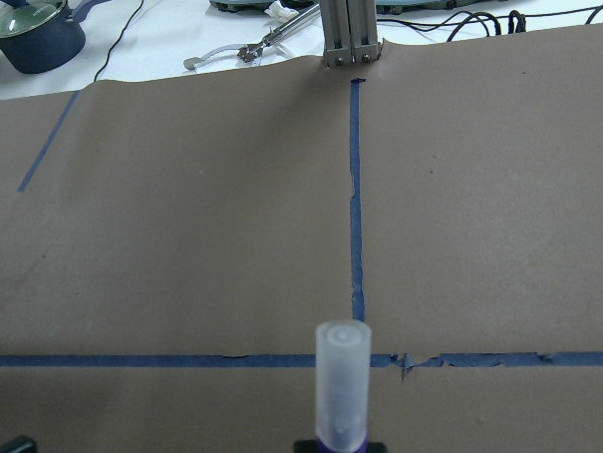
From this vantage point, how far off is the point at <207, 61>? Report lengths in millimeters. Approx. 824 millimeters
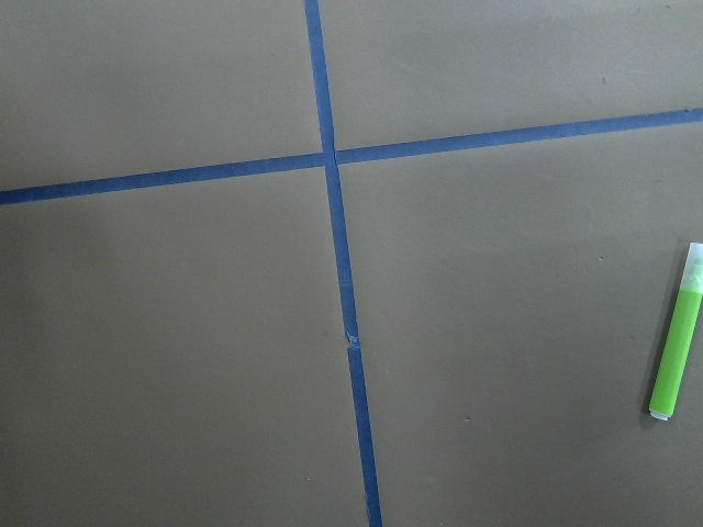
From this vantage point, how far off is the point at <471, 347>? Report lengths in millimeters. Approx. 380 millimeters
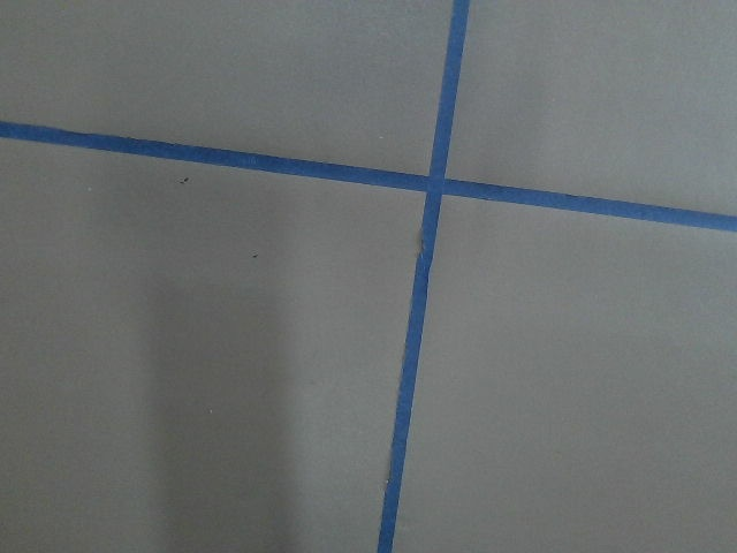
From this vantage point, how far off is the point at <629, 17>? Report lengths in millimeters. Approx. 337 millimeters
